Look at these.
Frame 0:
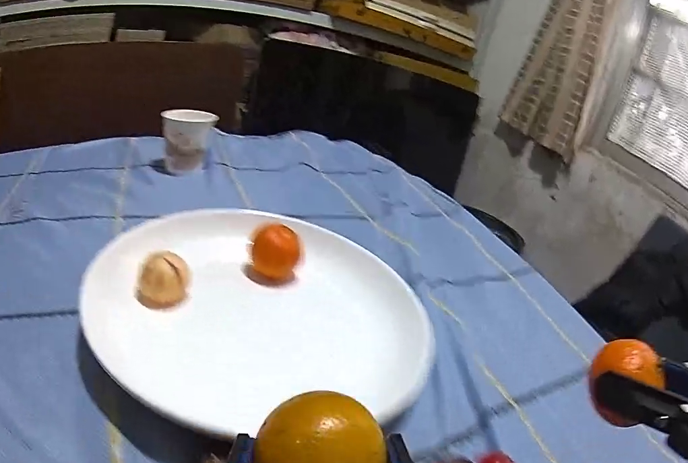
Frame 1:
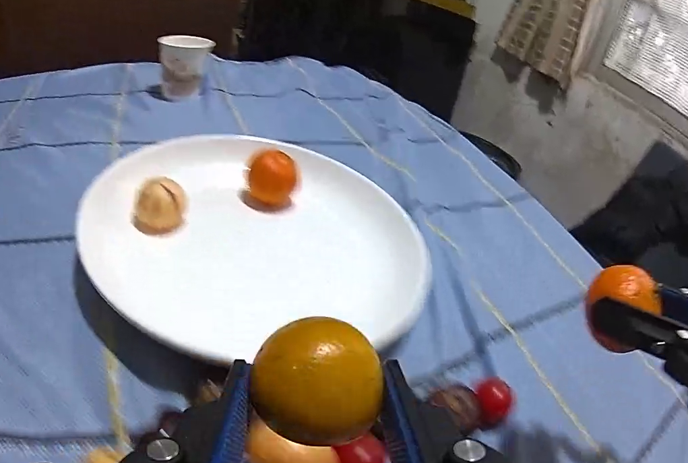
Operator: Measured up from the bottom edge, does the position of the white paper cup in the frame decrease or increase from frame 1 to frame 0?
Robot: decrease
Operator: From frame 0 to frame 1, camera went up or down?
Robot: down
